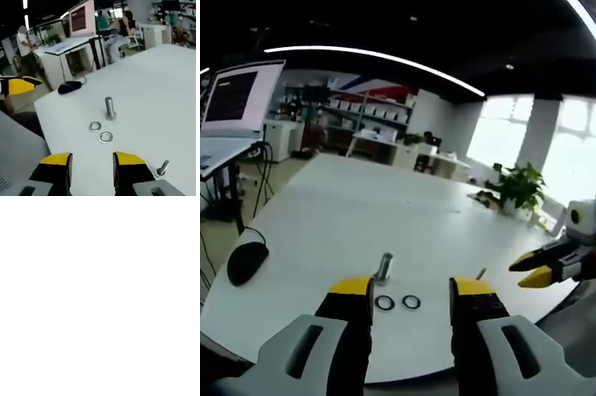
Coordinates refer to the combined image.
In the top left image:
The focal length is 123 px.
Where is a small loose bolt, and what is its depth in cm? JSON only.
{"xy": [162, 167], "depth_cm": 15.7}
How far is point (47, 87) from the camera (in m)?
2.73
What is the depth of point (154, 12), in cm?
398.4
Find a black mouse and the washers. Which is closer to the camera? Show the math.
Black mouse: pixel (69, 87), depth ≈ 53.5 cm
Washers: pixel (95, 127), depth ≈ 33.7 cm
Compare the depths: 33.7 < 53.5
Closer to the camera: washers
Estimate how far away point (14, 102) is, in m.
2.56
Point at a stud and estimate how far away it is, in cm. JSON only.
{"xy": [110, 107], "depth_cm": 32.4}
